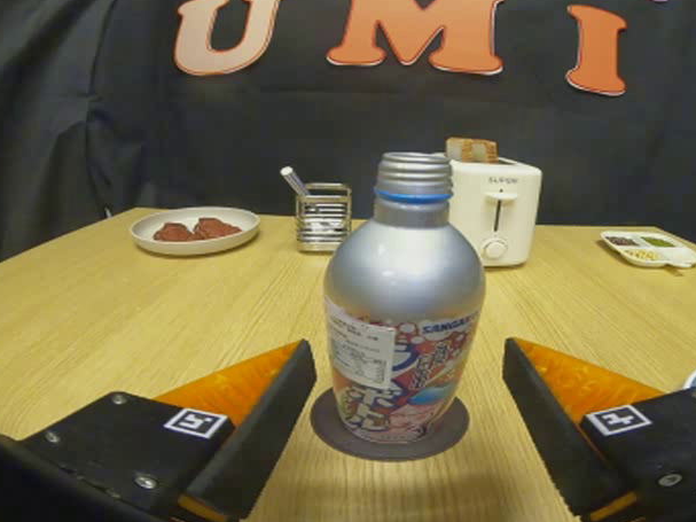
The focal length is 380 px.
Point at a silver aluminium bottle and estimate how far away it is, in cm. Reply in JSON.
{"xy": [403, 295], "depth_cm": 13.3}
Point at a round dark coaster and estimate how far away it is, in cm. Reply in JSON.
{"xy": [392, 451], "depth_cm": 16.8}
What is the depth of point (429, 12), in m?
0.647
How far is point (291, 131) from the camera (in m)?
0.747
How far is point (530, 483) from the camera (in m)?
0.141
